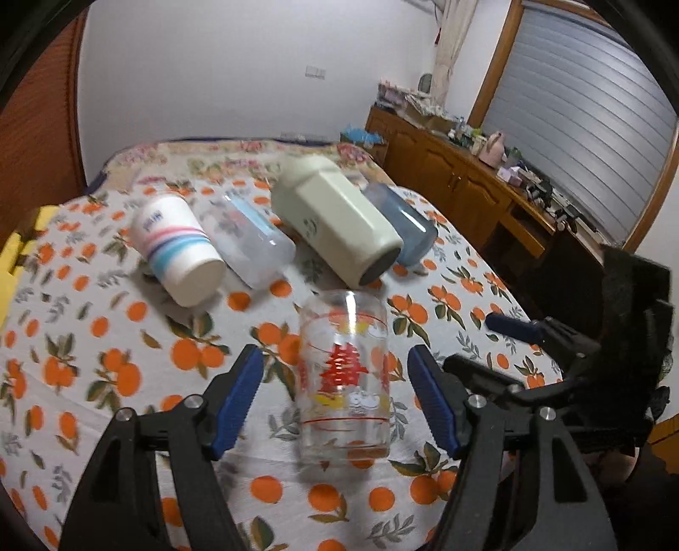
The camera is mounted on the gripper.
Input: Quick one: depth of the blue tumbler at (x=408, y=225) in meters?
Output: 0.285 metres
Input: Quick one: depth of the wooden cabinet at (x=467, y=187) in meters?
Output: 1.343 metres
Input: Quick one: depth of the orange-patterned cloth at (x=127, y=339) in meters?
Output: 0.157 metres
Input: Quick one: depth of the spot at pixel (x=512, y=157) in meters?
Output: 1.285 metres
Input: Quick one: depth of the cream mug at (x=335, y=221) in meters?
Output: 0.231 metres
